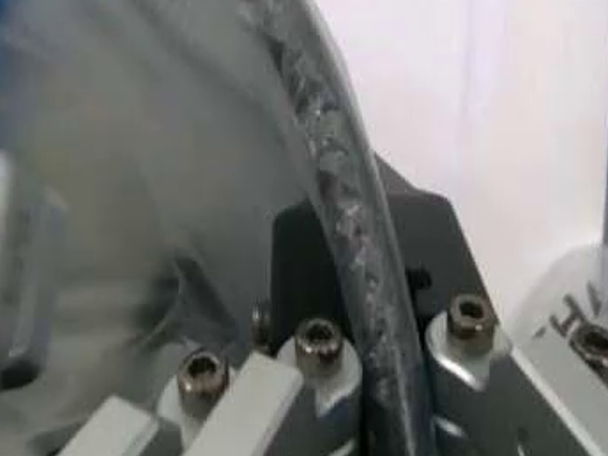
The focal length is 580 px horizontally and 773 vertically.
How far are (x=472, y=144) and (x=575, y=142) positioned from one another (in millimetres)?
83

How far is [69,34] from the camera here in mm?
159

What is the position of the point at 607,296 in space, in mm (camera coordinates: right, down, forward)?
(225, 38, 434)

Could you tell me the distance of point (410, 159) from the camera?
0.44 meters

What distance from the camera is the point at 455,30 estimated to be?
0.42 m

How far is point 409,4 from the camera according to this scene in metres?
0.41

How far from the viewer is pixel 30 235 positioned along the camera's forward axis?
0.468ft

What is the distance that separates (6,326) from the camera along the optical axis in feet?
0.42

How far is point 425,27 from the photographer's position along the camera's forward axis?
0.41 metres

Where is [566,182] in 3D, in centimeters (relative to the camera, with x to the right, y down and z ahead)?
(20.7, -2.7, 45.7)

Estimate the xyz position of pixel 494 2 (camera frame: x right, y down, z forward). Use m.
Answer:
(0.138, -0.123, 0.414)

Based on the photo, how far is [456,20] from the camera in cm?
41.4

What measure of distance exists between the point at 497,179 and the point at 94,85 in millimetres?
353

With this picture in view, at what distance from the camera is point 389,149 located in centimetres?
43.5

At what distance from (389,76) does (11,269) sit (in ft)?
1.08

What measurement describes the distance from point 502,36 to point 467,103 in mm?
44
